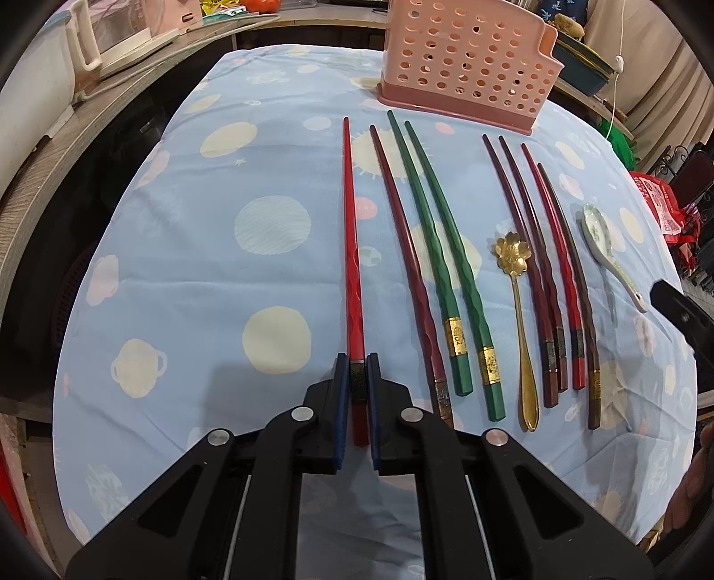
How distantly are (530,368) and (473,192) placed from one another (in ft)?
0.42

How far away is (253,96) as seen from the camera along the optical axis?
23.0 cm

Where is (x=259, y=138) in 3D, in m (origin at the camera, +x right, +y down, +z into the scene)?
(-0.081, -0.126, 0.194)

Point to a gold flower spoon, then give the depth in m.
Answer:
[517,312], 0.144 m

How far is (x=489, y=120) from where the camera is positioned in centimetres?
22.9

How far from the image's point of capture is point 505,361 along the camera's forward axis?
0.13 metres

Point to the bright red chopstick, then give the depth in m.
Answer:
[350, 249], 0.152 m

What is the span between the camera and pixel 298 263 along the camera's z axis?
0.15 metres

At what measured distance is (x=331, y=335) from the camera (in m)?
0.13

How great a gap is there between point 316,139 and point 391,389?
19.2 centimetres

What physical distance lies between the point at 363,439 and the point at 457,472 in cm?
7.1

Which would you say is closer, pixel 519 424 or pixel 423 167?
pixel 519 424

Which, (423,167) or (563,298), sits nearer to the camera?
(563,298)

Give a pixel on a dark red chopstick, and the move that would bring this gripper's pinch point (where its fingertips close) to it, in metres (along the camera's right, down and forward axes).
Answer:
(411, 277), offset (0.030, -0.041, 0.017)

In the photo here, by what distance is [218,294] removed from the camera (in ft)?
0.45

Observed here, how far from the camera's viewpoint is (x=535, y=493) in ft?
0.14

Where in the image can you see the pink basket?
(464, 58)

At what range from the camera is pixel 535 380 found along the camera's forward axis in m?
0.13

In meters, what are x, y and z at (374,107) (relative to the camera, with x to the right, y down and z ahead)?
(0.016, -0.176, 0.224)

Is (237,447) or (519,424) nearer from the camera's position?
(237,447)

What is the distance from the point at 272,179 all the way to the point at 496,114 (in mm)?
240
